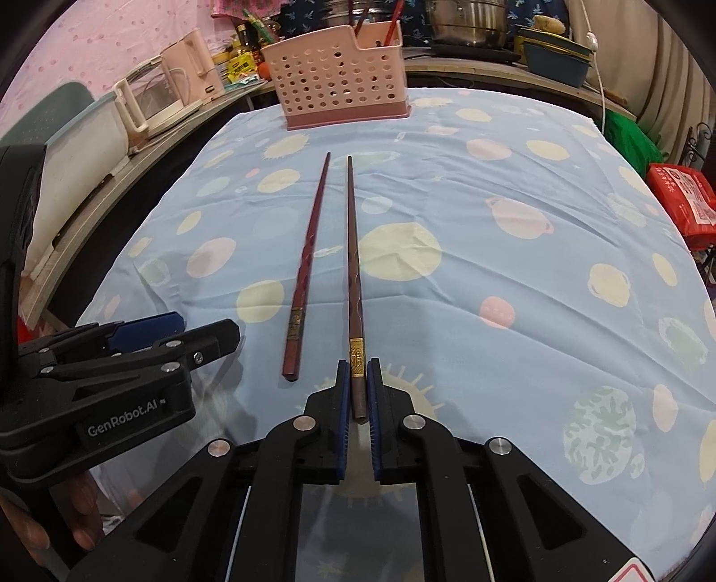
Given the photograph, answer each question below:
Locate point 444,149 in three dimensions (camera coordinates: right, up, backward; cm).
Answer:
(8.4, 15.1, -23.7)

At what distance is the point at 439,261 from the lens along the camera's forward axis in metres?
0.159

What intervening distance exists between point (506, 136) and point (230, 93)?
66.8 cm

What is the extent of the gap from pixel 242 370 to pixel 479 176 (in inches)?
8.99

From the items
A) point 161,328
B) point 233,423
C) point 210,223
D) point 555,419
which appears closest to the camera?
point 555,419

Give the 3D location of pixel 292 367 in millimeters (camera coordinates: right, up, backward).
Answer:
(-33, -33, -133)

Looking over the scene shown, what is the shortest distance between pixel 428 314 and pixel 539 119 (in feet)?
1.268

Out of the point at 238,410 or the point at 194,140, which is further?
the point at 194,140

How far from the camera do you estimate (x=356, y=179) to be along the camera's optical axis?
0.745 feet

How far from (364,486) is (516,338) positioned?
0.329 feet

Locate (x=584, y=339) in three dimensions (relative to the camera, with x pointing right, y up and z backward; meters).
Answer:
(0.121, -0.021, -0.113)

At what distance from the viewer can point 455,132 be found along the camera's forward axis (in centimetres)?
25.9

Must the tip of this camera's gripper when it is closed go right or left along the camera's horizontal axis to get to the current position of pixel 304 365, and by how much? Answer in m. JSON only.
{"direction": "left", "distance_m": 0.029}

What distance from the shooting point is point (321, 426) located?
0.076 metres

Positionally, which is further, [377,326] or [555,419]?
[377,326]

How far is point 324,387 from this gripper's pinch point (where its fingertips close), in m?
0.019

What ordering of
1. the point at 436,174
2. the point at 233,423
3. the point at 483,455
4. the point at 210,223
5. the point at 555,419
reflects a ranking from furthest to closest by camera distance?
the point at 210,223 → the point at 436,174 → the point at 233,423 → the point at 555,419 → the point at 483,455

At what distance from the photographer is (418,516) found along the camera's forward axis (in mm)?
87

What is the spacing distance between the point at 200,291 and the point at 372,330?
0.135 meters

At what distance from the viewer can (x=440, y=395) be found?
11.7 centimetres

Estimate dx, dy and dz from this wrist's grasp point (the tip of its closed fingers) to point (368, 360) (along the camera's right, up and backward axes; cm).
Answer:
(0.3, 0.8, -0.4)

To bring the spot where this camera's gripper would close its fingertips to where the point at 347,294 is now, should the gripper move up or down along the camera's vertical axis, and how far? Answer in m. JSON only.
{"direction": "up", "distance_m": 0.040}

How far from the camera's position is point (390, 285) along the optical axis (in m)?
0.156

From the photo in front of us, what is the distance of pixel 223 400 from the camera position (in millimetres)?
133

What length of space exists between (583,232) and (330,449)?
214 millimetres

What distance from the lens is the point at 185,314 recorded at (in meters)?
0.174

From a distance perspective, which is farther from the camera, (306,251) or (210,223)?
(210,223)
